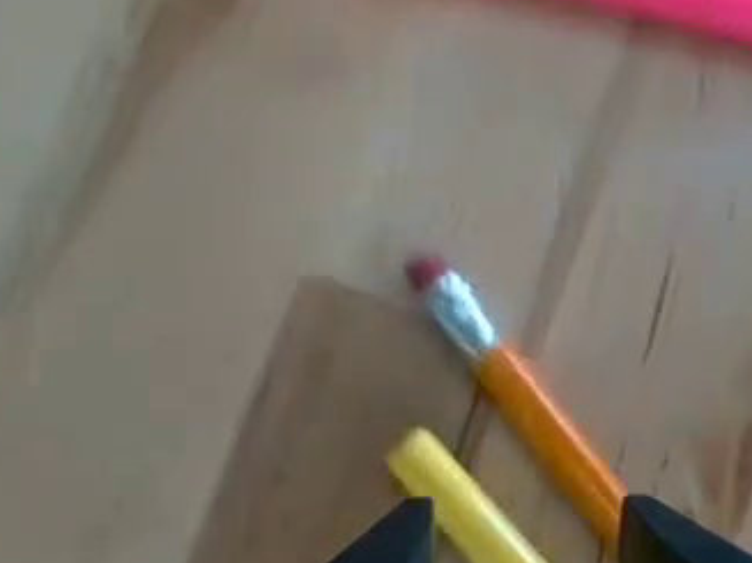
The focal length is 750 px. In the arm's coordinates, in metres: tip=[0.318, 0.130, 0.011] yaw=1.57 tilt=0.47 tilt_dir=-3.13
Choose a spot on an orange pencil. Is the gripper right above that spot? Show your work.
Orange pencil: pixel (541, 437)
Spot straight below the gripper: (519, 517)
Gap right in the picture ≈ 0.004 m
Gap up in the picture ≈ 0.013 m
Picture right, in the arm's axes = (cos(yaw), sin(yaw)) = (cos(1.57), sin(1.57)) = (0.001, 1.000)
Picture up, in the arm's axes = (-sin(yaw), cos(yaw)) = (-1.000, 0.001)
Move = gap right * picture right + gap up * picture up = 0.004 * (0.001, 1.000) + 0.013 * (-1.000, 0.001) = (-0.013, 0.004) m
Target = tip + move = (0.318, 0.130) + (-0.013, 0.004) = (0.305, 0.134) m
Distance to move = sqrt((-0.013)^2 + 0.004^2) = 0.014 m
Lined up (within 0.02 m)? 0.014 < 0.02, so yes
